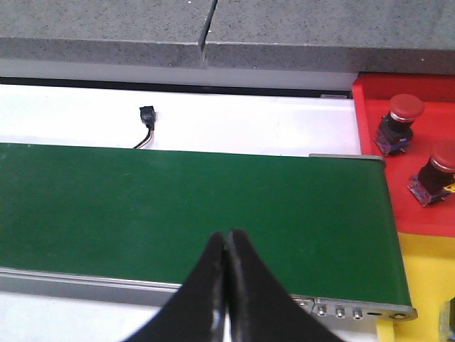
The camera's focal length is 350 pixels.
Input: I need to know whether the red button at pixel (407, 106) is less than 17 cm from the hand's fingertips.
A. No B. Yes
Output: A. No
